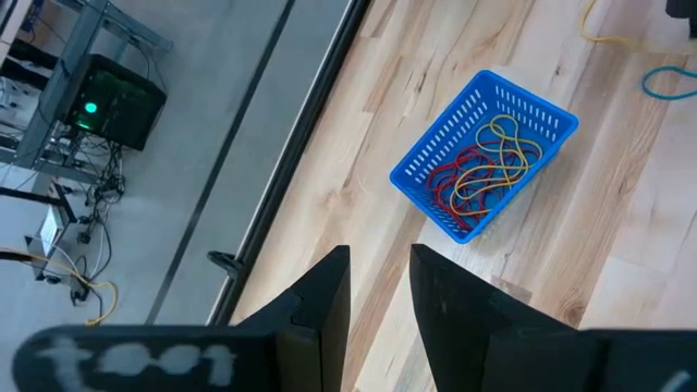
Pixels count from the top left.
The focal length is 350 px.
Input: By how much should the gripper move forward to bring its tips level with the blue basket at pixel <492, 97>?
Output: The along-axis distance from the fingertips to the blue basket at pixel <492, 97> works out to 30.7 cm.
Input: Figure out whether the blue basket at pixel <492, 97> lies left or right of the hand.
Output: From the hand's current position, the blue basket at pixel <492, 97> is to the right.
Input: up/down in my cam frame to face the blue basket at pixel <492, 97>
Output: To point straight at the blue basket at pixel <492, 97>, the robot's hand shifts in its camera picture up.
